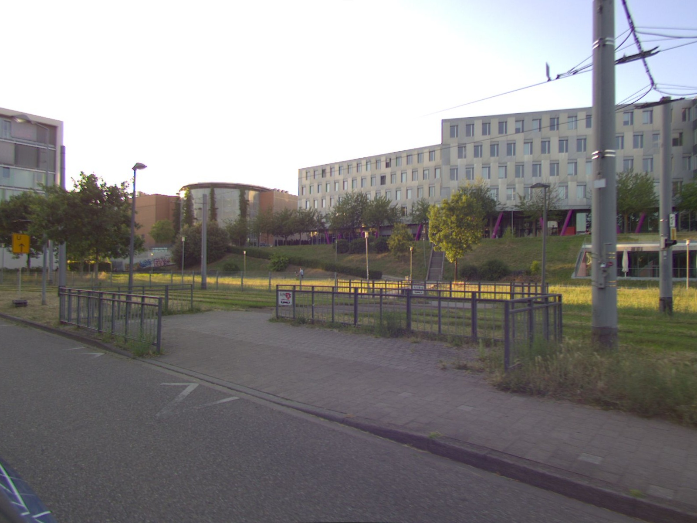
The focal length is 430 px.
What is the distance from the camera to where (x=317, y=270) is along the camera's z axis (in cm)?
7159

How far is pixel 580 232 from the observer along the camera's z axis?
72.3 m

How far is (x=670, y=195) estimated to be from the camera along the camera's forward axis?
66.9 metres

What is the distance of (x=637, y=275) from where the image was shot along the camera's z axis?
150 feet

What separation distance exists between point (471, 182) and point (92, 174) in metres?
67.7

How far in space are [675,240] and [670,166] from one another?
78.2ft

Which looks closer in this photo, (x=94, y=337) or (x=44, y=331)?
(x=94, y=337)

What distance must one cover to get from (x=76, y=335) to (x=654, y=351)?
1158 cm

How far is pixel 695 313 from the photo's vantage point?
14062 millimetres

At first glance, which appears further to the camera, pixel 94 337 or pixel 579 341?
pixel 94 337

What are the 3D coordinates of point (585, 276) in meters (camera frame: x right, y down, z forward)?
(30.20, 1.91, 55.21)

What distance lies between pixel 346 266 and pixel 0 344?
2465 inches

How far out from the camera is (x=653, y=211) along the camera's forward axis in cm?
6151

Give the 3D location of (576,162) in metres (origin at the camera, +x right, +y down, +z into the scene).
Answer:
(37.24, -15.74, 70.69)

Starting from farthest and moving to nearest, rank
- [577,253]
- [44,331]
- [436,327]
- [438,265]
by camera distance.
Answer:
1. [438,265]
2. [577,253]
3. [44,331]
4. [436,327]

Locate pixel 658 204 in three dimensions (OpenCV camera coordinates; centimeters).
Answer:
(4842, -859, 6745)

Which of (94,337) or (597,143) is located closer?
(597,143)

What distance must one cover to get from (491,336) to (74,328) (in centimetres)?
1008

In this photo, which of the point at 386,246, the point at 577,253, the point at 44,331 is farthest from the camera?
the point at 386,246

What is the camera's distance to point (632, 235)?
5529 cm

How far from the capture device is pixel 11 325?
42.7ft

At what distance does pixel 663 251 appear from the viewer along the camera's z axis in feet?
166

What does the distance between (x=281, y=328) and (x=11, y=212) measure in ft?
196
